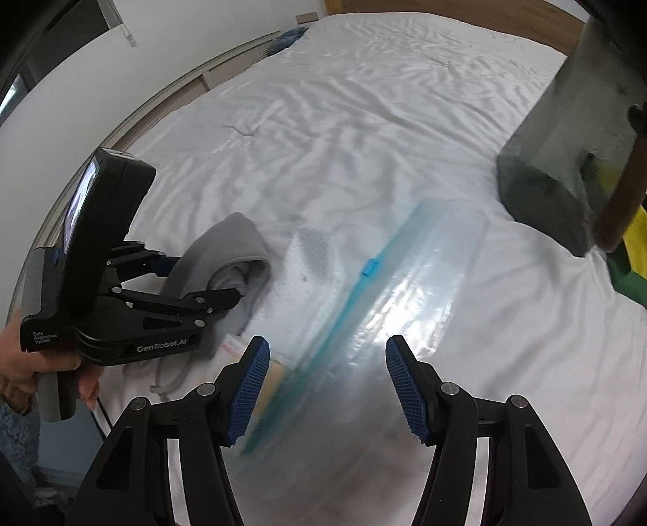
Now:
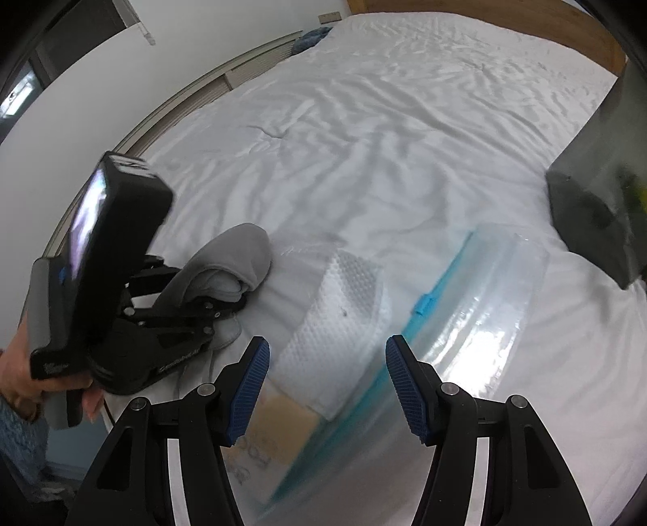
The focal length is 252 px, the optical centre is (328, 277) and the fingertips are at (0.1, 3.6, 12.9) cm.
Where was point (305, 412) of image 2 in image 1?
[272, 366]
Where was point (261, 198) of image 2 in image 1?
[233, 189]
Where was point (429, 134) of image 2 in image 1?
[384, 127]
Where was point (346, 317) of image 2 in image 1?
[305, 281]
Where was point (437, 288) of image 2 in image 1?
[383, 254]
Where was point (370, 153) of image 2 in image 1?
[329, 146]
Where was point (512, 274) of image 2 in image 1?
[452, 239]
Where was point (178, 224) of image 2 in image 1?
[158, 215]
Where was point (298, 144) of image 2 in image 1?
[267, 141]
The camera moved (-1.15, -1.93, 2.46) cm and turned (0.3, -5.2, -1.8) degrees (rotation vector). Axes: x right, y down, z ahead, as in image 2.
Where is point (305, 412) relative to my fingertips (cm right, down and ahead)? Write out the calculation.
In image 1: (272, 366)
Lens distortion: too large to triangulate
Depth by eye ≈ 11.9 cm
Right of the camera ≈ -1.2 cm
Down from the camera ≈ 7.2 cm
Offset = (right, down, depth) − fingertips = (-1.2, 7.2, 11.9) − (0.1, 3.6, 12.9) = (-1.3, 3.6, -1.0) cm
If I closed now, would that point be between the fingertips? no
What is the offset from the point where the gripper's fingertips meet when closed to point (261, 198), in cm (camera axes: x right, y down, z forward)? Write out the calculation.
In image 1: (233, 189)
Lens distortion: small
Without the rotation = (233, 189) rotated by (-0.3, 5.2, 1.8) degrees = (261, 190)
Disparity in y = 190 − 198 = -8 px, too small to triangulate
Depth by eye ≈ 21.2 cm
Right of the camera ≈ -5.9 cm
Down from the camera ≈ -7.0 cm
Offset = (right, down, depth) − fingertips = (-5.9, -7.0, 21.2) − (0.1, 3.6, 12.9) = (-6.0, -10.6, 8.3) cm
If I closed now, would that point be between the fingertips? no
